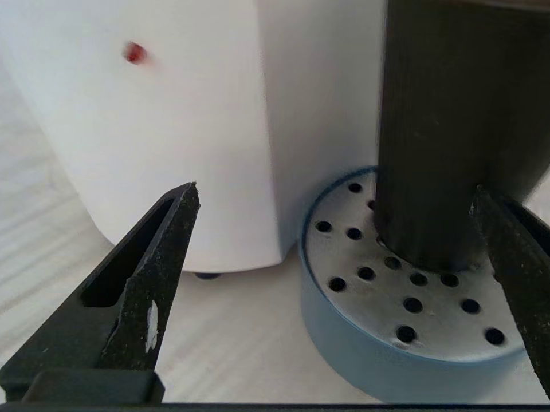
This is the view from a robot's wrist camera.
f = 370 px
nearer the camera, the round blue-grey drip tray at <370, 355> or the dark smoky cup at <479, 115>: the dark smoky cup
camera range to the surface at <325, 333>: 168 mm
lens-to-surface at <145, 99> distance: 141 mm
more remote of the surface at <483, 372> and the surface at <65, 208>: the surface at <65, 208>
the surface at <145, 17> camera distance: 122 mm
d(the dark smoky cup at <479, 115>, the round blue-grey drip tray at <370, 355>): 98 mm
